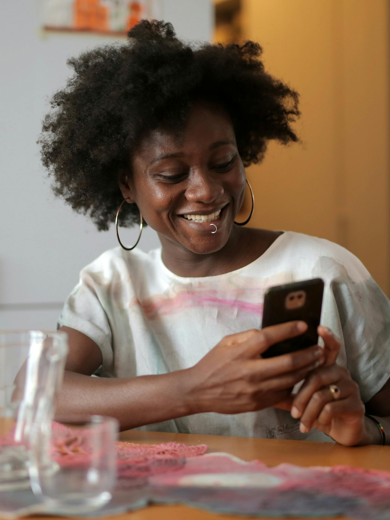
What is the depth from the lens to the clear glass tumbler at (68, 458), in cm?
69.6
